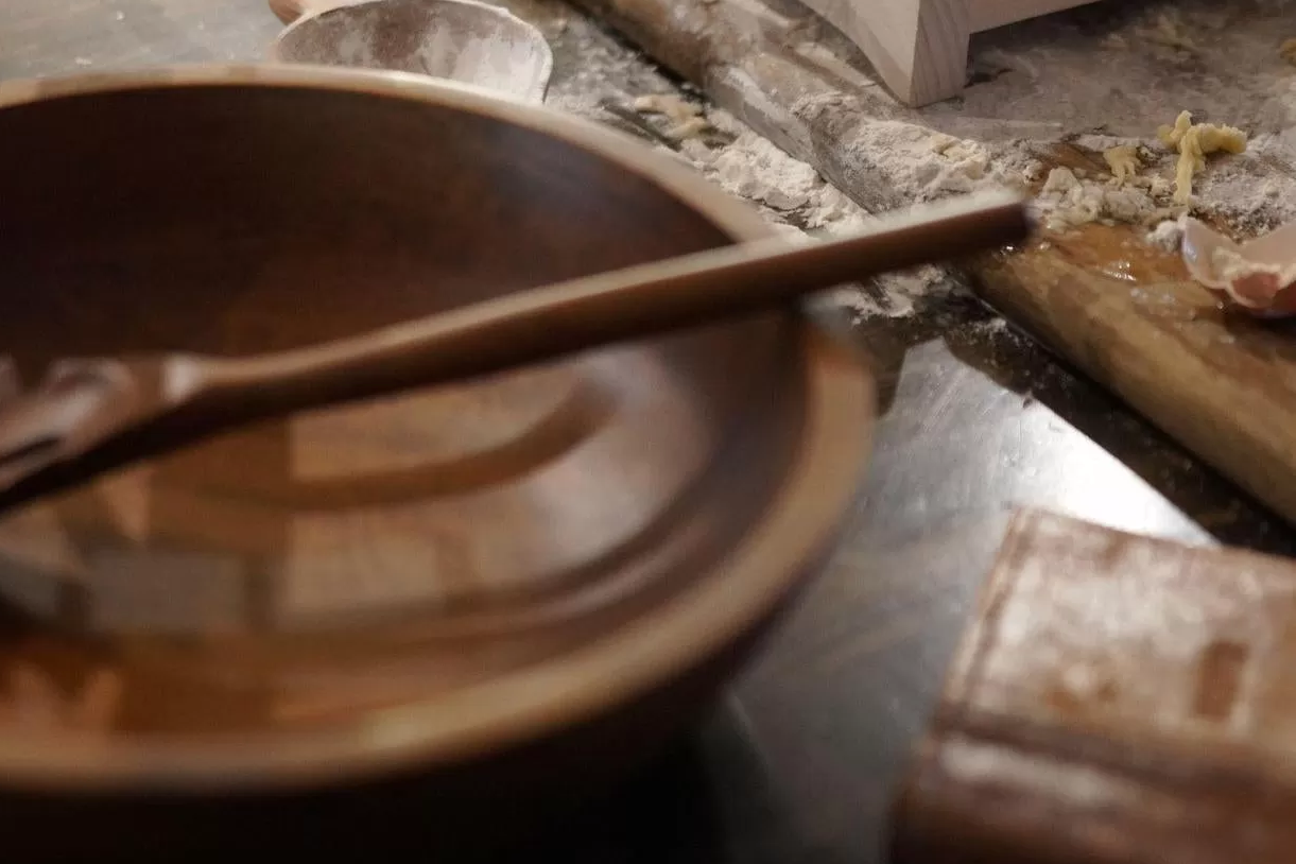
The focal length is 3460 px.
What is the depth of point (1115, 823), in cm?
101.2
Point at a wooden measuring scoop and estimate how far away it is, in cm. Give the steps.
Pixel: (414, 37)
Opposite edges: (272, 11), (551, 61)
Size in pixels = √((551 - 272)² + (61 - 11)²) = 283 px
Actual size ≈ 11.0 cm
Depth = focal length × actual size / size in pixels = 3460 × 11.0 / 283 = 134.5 cm
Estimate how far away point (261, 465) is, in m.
1.094
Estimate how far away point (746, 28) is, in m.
1.409
